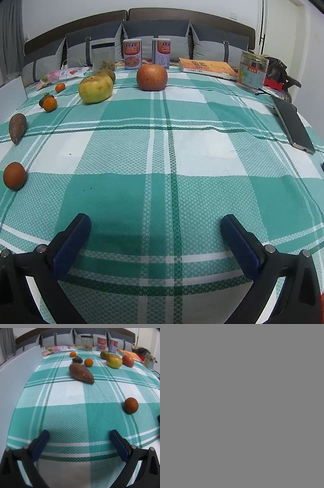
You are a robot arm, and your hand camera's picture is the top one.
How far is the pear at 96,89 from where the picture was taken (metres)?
0.229 m
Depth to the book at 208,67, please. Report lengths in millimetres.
454 mm
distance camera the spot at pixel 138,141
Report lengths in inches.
6.8 in
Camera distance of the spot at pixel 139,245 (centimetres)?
9.3 cm
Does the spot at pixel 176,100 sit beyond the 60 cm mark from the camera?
no
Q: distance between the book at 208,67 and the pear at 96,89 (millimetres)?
414 mm
